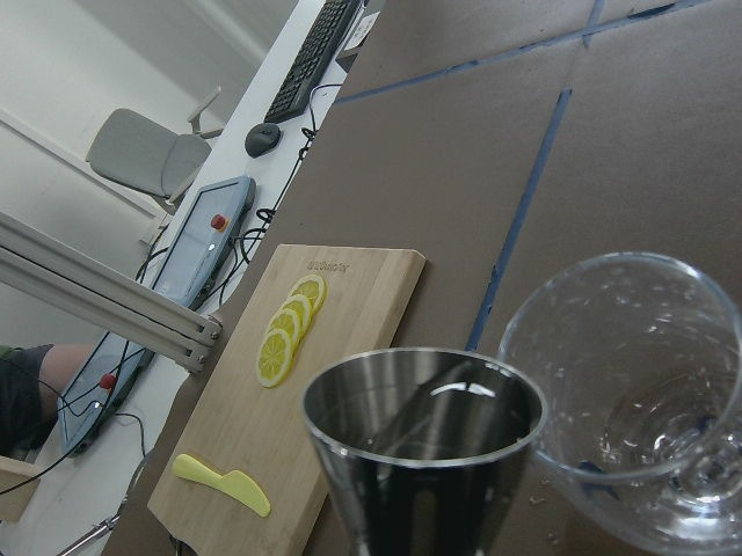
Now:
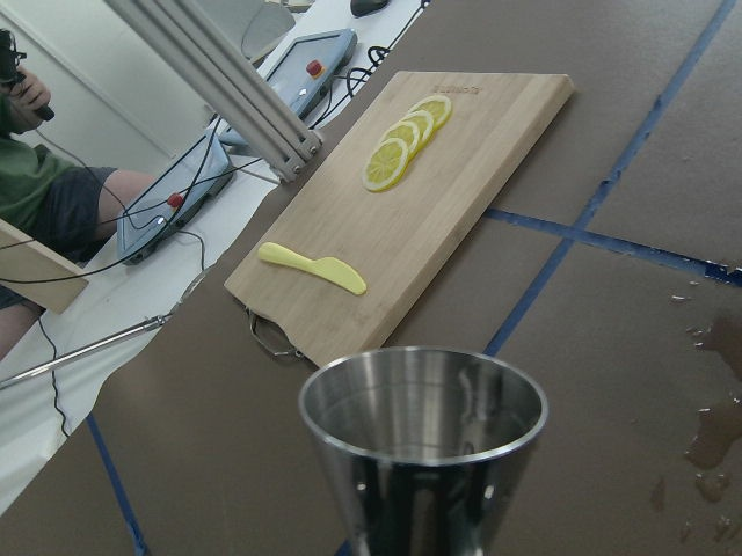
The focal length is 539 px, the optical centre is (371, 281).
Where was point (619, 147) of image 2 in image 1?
[471, 325]
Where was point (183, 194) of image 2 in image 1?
[114, 372]
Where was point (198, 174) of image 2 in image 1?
[126, 349]
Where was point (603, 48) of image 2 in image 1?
[445, 212]
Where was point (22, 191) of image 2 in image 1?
out of view
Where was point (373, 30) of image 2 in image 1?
[270, 170]
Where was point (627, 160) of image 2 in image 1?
[479, 340]
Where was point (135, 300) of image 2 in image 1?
[84, 497]
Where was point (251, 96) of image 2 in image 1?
[137, 309]
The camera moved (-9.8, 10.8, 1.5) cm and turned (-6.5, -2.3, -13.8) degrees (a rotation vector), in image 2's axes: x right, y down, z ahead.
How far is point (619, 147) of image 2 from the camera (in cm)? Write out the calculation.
Match in image 1: (471, 325)
Lens distortion: small
Corrected for the turn = (471, 325) rotated by (6.5, 2.3, 13.8) degrees = (487, 290)
Disparity in y = 290 - 147 = 143 px
Pixels from centre = 290 - 281 = 9 px
Depth = (focal length * move down - pixels from centre * move ahead) / disparity = (539 * 10.8 - 9 * 1.5) / 143 = (5821.2 - 13.5) / 143 = 5807.7 / 143 = 40.6 cm
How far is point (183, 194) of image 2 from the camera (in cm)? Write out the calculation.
Match in image 1: (114, 372)
Lens distortion: small
Corrected for the turn = (114, 372) rotated by (6.5, 2.3, 13.8) degrees = (135, 250)
Disparity in y = 250 - 194 = 56 px
Pixels from centre = 250 - 281 = -31 px
Depth = (focal length * move down - pixels from centre * move ahead) / disparity = (539 * 10.8 - (-31) * 1.5) / 56 = (5821.2 - (-46.5)) / 56 = 5867.7 / 56 = 104.8 cm
